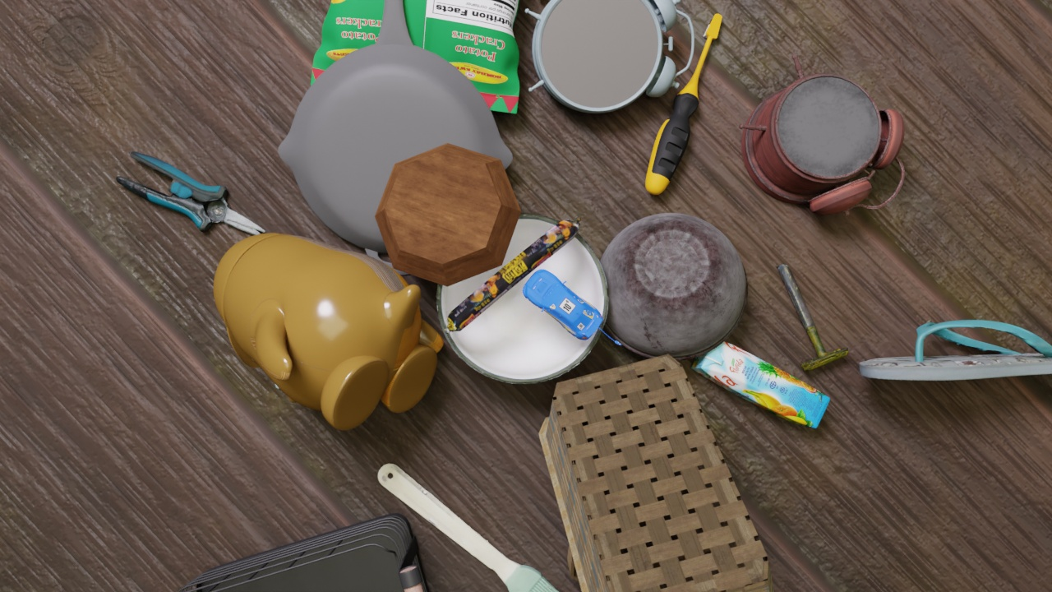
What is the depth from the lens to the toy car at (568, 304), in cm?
63.7
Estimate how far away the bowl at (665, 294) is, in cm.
69.2
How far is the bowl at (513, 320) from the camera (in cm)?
70.4
